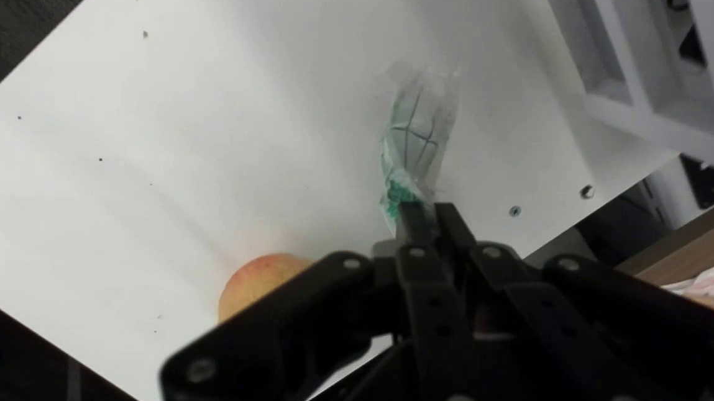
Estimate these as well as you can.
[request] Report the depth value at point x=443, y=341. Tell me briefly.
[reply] Maybe 85 mm.
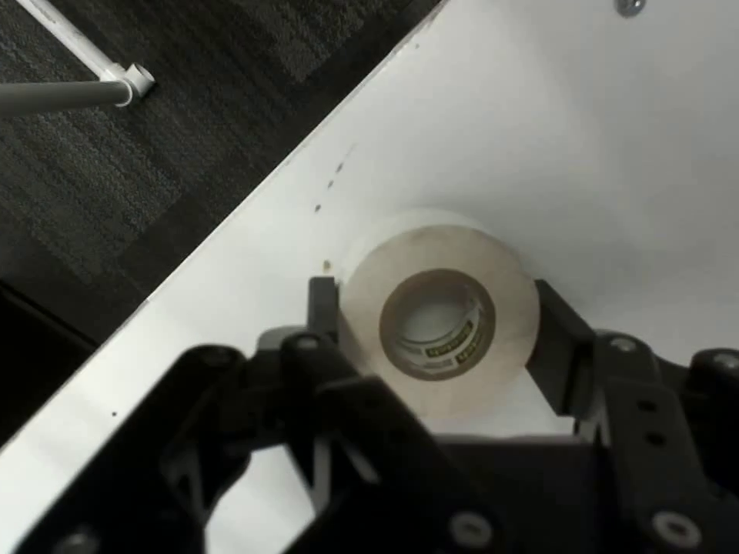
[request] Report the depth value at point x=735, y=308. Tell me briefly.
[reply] Maybe 181 mm.
